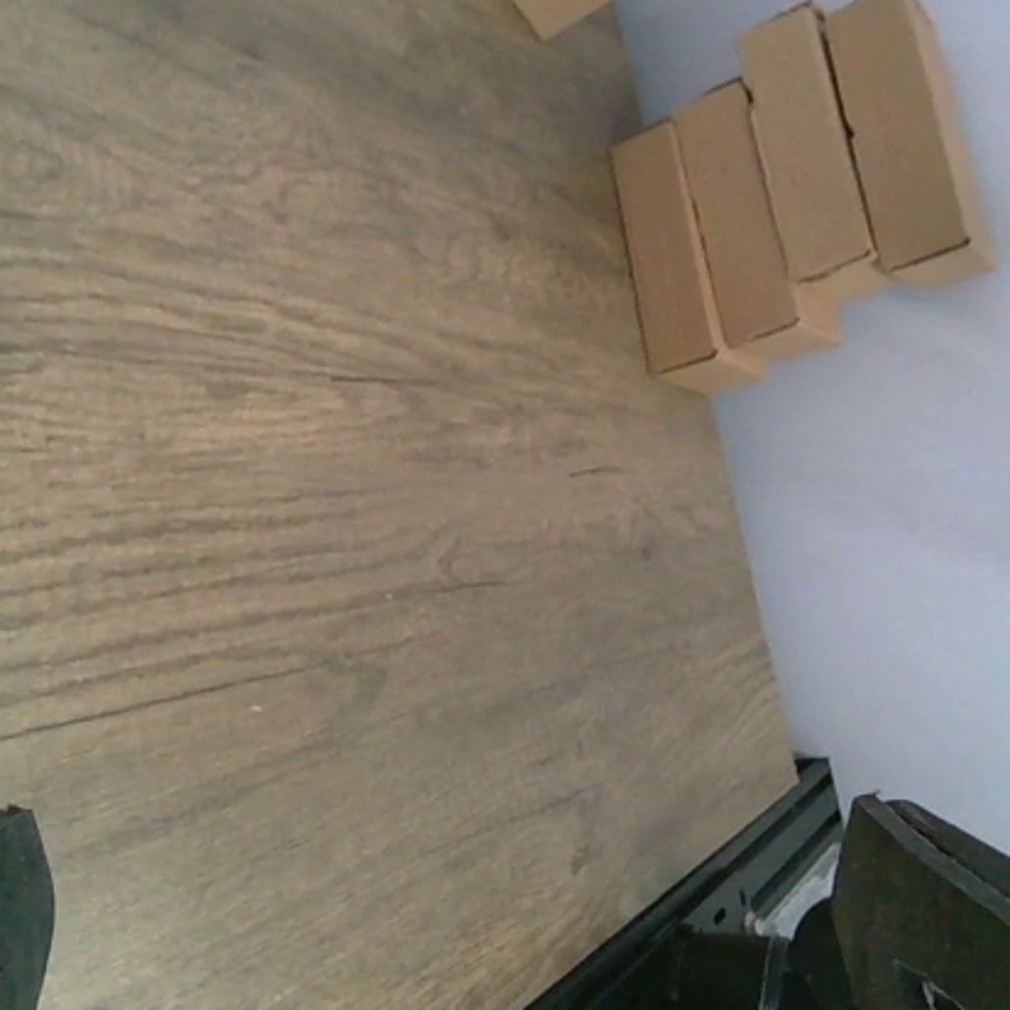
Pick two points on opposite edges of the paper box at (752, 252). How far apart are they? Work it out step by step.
Physical span ≈ 19.4 cm
Edge pixels: (691, 104), (794, 355)
Span in pixels = √((794 − 691)² + (355 − 104)²) = 271 px
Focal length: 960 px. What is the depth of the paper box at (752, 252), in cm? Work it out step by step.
Depth = focal length × physical span ÷ span in pixels = 960 × 19.4 ÷ 271 = 68.7 cm
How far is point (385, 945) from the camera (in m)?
0.386
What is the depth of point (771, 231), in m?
0.650
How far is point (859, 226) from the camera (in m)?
0.619
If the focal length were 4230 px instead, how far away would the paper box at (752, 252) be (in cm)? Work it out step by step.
Depth = focal length × physical span ÷ span in pixels = 4230 × 19.4 ÷ 271 = 302.8 cm
